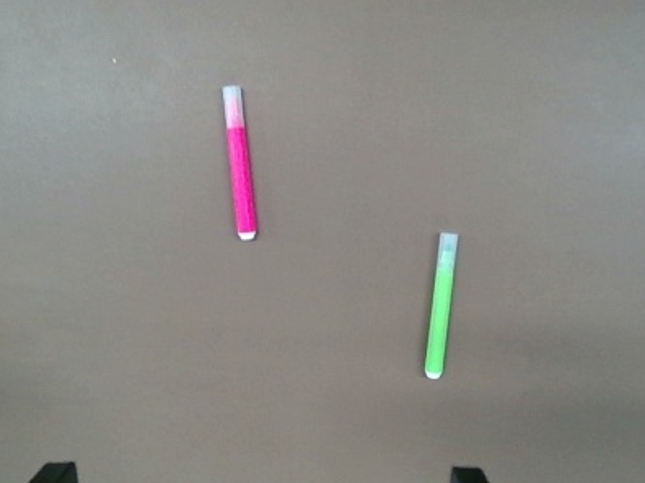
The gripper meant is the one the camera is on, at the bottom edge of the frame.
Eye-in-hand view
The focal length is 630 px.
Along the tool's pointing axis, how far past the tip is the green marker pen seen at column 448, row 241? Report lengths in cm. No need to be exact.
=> 40 cm
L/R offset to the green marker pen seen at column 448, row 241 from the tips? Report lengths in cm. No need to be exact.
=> right: 13 cm
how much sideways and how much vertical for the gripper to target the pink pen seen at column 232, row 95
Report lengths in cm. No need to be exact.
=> left: 6 cm, up: 15 cm
